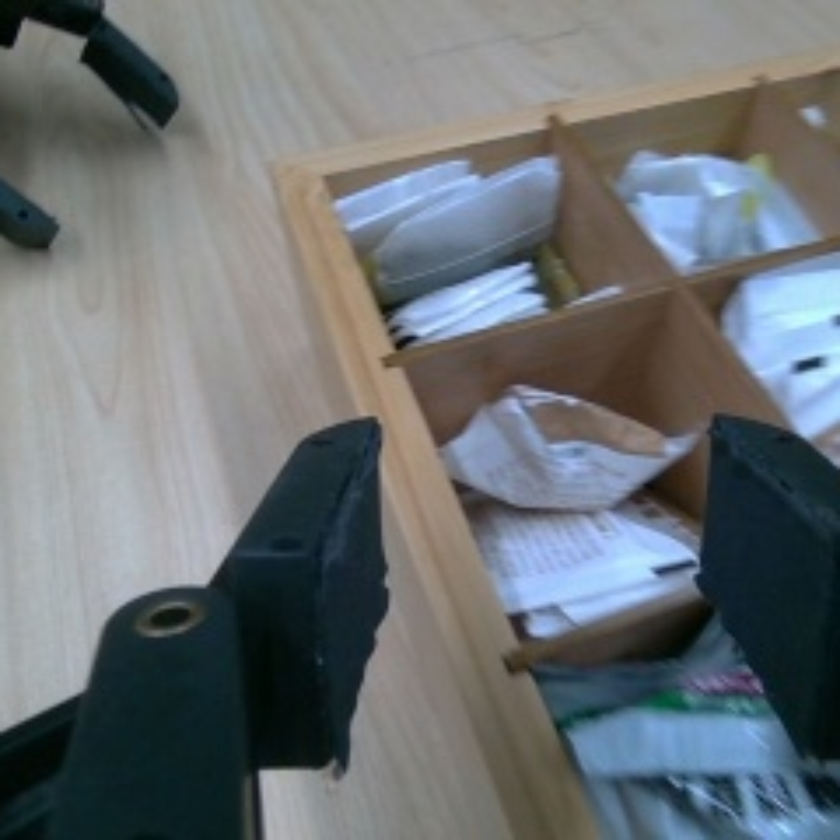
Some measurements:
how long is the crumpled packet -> I'd put the crumpled packet at 0.047 m.
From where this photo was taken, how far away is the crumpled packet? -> About 0.179 m.
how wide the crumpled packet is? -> I'd say 0.027 m.
